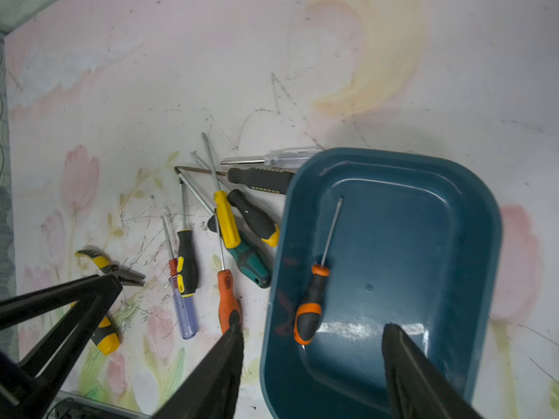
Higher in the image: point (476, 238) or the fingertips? Point (476, 238).
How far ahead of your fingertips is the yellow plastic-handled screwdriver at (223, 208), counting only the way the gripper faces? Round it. 18cm.
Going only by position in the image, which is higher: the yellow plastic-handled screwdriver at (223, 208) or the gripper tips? The yellow plastic-handled screwdriver at (223, 208).
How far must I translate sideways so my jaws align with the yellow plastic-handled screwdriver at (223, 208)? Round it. Left: 10cm.
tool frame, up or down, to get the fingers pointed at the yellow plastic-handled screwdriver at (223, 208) Down.
